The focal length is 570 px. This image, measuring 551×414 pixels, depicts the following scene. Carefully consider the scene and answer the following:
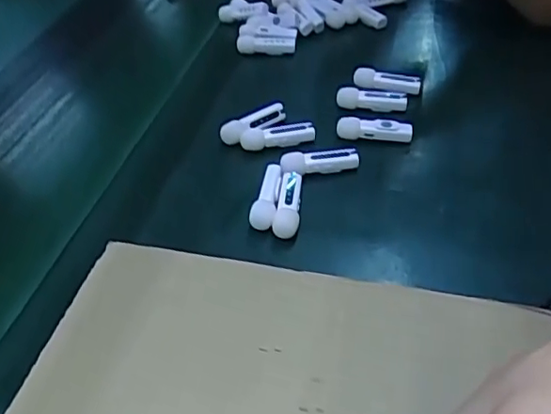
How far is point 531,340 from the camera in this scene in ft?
1.080

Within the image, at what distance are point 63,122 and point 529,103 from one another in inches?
22.08

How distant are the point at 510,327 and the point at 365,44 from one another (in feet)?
1.353

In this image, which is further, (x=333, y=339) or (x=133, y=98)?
(x=133, y=98)

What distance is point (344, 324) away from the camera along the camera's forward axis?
34.2 cm

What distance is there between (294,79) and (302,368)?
1.264ft

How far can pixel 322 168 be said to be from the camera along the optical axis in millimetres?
476

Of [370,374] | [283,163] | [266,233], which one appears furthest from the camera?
[283,163]

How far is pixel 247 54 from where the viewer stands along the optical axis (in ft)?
2.094

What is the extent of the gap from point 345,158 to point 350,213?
0.052 meters

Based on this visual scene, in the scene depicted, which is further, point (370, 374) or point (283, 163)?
point (283, 163)

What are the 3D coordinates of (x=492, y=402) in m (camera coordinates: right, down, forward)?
(0.056, 0.050, 0.148)

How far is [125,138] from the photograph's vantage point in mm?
602

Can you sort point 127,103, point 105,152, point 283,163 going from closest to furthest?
point 283,163 → point 105,152 → point 127,103

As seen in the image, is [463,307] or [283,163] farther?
[283,163]

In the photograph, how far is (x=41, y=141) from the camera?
1.889 feet

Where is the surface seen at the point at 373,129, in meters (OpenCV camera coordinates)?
(0.086, -0.068, 0.505)

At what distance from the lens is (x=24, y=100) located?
68.1cm

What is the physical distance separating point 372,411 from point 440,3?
0.570m

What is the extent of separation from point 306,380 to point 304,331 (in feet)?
0.104

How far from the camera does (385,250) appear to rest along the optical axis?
0.421m

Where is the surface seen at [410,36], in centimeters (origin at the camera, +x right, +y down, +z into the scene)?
(16.0, -20.2, 68.1)

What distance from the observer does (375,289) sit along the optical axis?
0.358 metres
